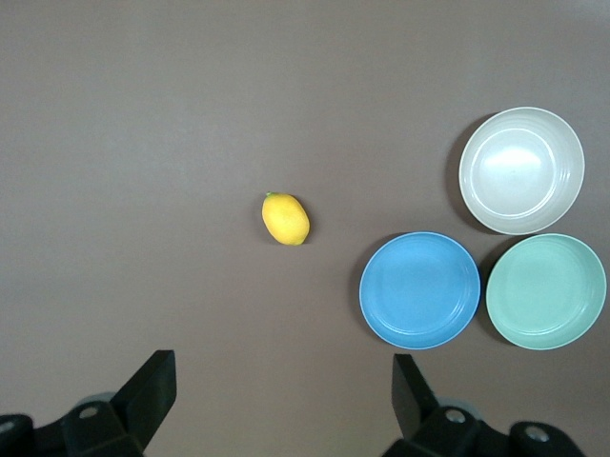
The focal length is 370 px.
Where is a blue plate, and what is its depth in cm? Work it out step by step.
Pixel: (420, 283)
Endpoints: (359, 290), (479, 290)
Size in the image = 479 - 359 = 120 px
Real size ~ 19.7 cm
Depth = focal length * real size / size in the image = 370 * 19.7 / 120 = 60.7 cm
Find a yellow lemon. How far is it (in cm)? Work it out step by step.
Pixel: (284, 216)
Endpoints: (285, 194), (285, 244)
Size in the image = 244 - 194 = 50 px
Real size ~ 7.5 cm
Depth = focal length * real size / size in the image = 370 * 7.5 / 50 = 55.5 cm
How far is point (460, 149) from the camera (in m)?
0.593
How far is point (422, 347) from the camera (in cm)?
61.9
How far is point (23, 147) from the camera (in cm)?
58.6
